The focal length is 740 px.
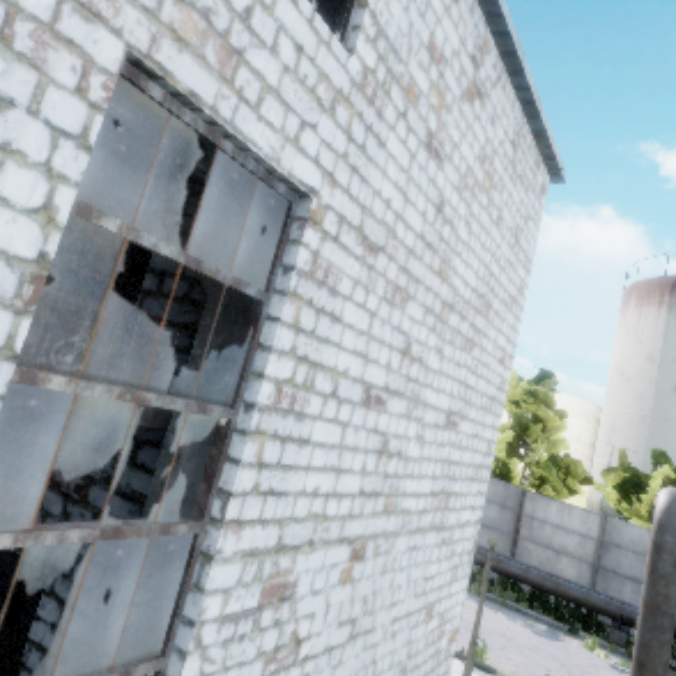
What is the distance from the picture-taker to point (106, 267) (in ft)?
30.2

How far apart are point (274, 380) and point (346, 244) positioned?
170 cm

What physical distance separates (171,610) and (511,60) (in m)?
9.31

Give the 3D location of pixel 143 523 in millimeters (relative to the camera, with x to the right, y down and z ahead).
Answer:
(-1527, 1379, 5965)

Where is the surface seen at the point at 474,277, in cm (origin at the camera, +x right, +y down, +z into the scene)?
(220, -110, 1252)

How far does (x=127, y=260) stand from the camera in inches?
365

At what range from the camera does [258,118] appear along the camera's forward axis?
572 centimetres

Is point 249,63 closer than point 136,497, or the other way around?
point 249,63

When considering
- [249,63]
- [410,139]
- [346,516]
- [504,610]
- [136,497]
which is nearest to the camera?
[249,63]

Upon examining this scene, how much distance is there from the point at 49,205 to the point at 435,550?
10722 mm

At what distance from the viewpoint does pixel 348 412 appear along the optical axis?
345 inches

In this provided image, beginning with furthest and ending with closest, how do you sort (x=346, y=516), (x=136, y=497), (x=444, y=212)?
(x=444, y=212) > (x=346, y=516) > (x=136, y=497)

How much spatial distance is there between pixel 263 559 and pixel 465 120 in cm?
653

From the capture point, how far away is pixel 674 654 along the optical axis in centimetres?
2890

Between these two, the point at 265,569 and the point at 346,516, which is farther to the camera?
the point at 346,516

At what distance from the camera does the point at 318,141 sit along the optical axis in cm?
672

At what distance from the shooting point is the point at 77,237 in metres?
8.96

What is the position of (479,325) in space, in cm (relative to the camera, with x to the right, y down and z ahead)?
(238, -34, 1335)

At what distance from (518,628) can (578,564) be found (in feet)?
22.1

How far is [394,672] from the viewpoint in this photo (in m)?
12.5

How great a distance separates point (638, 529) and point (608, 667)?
297 inches

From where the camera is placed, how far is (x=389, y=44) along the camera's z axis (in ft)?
25.2

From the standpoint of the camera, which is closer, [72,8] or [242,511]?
[72,8]
